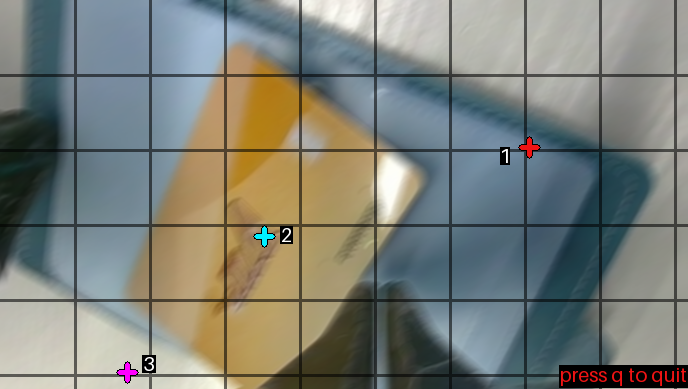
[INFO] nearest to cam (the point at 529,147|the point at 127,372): The point at 529,147
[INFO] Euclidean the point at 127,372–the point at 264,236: 8.6 centimeters
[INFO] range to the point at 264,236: 16.0 centimeters
